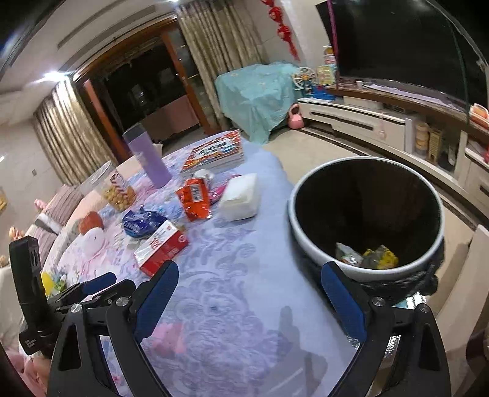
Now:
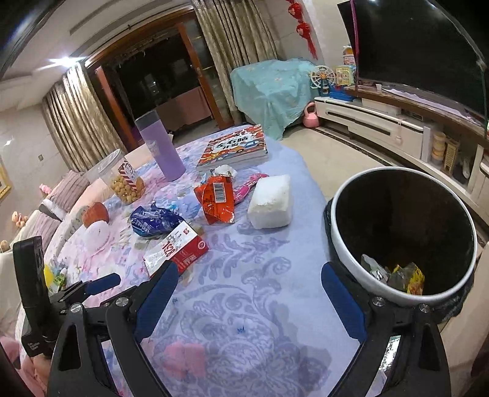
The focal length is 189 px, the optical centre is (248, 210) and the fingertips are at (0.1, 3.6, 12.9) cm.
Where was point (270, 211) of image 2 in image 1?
[236, 204]
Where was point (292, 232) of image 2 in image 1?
[257, 222]
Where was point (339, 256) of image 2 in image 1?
[297, 239]
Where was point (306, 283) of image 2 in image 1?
[269, 264]
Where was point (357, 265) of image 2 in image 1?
[313, 246]
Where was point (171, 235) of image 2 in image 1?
[156, 232]
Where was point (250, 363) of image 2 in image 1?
[221, 337]
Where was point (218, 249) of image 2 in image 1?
[197, 241]
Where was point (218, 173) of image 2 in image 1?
[196, 176]
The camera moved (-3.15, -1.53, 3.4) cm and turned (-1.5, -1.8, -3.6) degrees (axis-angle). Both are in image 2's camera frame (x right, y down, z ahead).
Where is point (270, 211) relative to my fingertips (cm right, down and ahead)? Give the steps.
Same point in image 1: (236, 204)
Lens distortion: small
With the camera's turn undone = (236, 204) rotated by (1.5, 1.8, 3.6) degrees = (242, 199)
Parallax in x = 242 - 270 = -28 px
Pixels from centre = 242 - 248 = -6 px
Depth = (focal length * move right - pixels from centre * move ahead) / parallax = (189 * (-3.15) - (-6) * 3.4) / (-28) = (-595.35 - (-20.4)) / (-28) = -574.95 / (-28) = 20.5 cm
Right of the camera = (x - centre x) * depth / focal length = (270 - 248) * 20.5 / 189 = 2.4 cm
Down from the camera = (y - centre y) * depth / focal length = (211 - 210) * 20.5 / 189 = 0.1 cm
Offset = (right, down, depth) - fingertips = (2.4, 0.1, 20.5) - (0.1, 3.6, 12.9) = (2.3, -3.5, 7.6) cm
Would closing now pinch that exact spot? no
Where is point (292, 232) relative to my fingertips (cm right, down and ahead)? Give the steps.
Same point in image 1: (257, 222)
Lens distortion: small
With the camera's turn undone = (257, 222) rotated by (1.5, 1.8, 3.6) degrees = (262, 218)
Parallax in x = 262 - 292 = -30 px
Pixels from centre = 262 - 248 = 14 px
Depth = (focal length * move right - pixels from centre * move ahead) / parallax = (189 * (-3.15) - 14 * 3.4) / (-30) = (-595.35 - 47.6) / (-30) = -642.95 / (-30) = 21.4 cm
Right of the camera = (x - centre x) * depth / focal length = (292 - 248) * 21.4 / 189 = 5.0 cm
Down from the camera = (y - centre y) * depth / focal length = (232 - 210) * 21.4 / 189 = 2.5 cm
Offset = (right, down, depth) - fingertips = (5.0, 2.5, 21.4) - (0.1, 3.6, 12.9) = (4.9, -1.1, 8.5) cm
Would closing now pinch that exact spot? no
